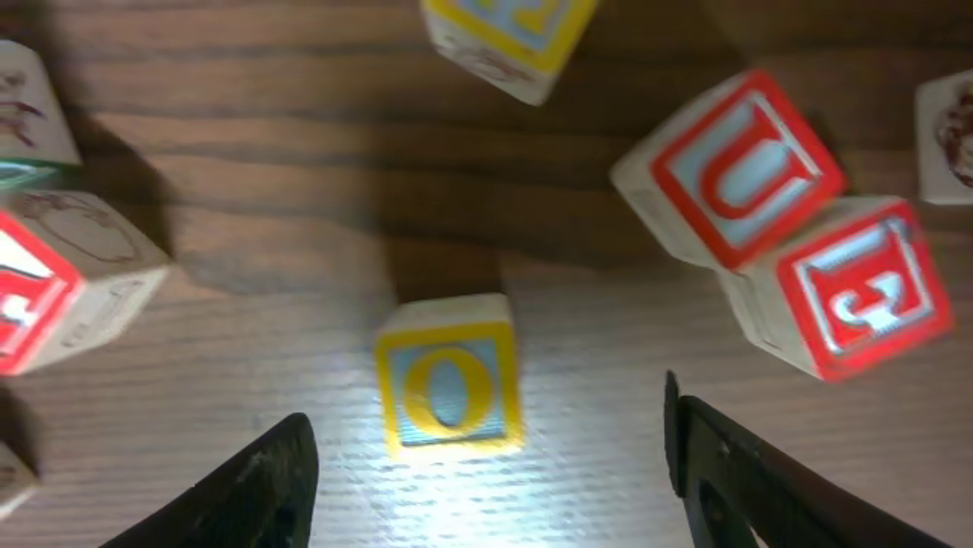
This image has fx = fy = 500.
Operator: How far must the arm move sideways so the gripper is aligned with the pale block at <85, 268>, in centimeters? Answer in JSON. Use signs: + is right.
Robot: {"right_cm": -8.4}
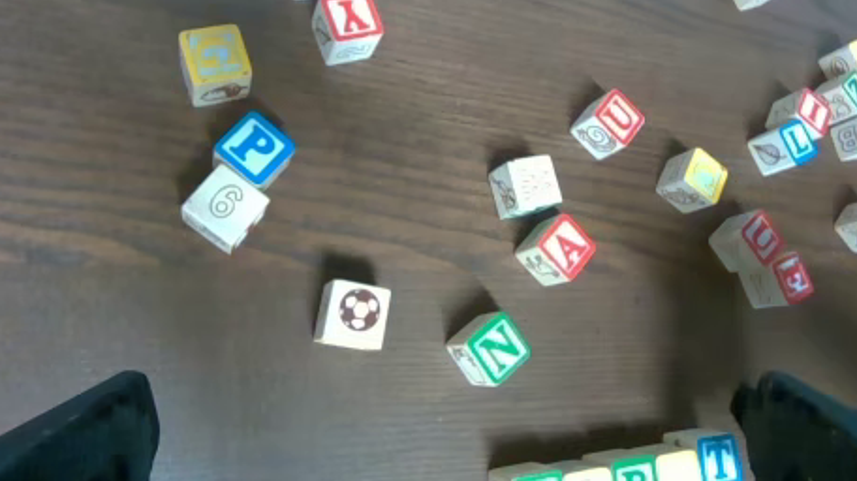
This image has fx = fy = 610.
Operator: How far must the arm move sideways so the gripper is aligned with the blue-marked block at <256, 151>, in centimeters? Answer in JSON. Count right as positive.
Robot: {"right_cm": -9.5}
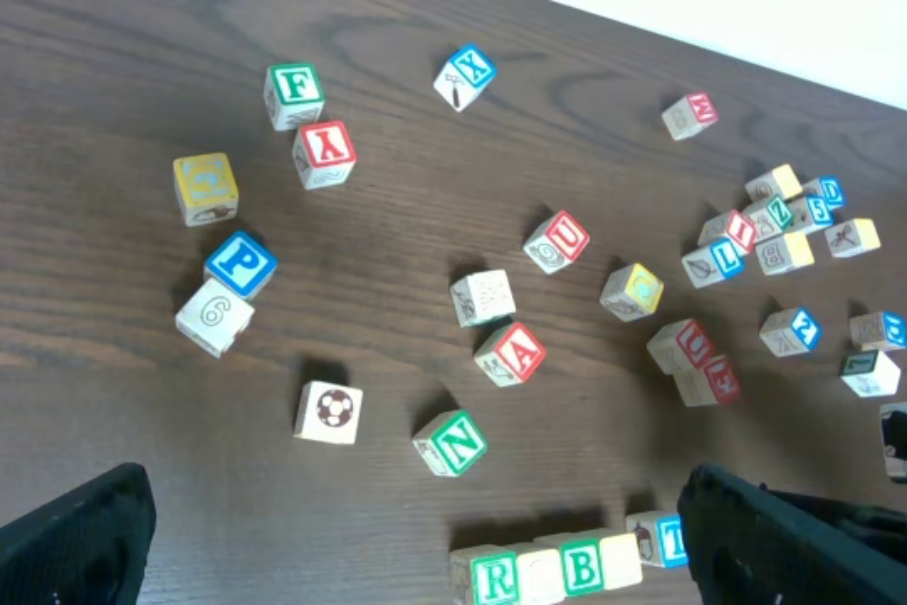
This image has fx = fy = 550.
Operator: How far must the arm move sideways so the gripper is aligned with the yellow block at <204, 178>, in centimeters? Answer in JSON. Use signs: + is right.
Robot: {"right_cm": -11.9}
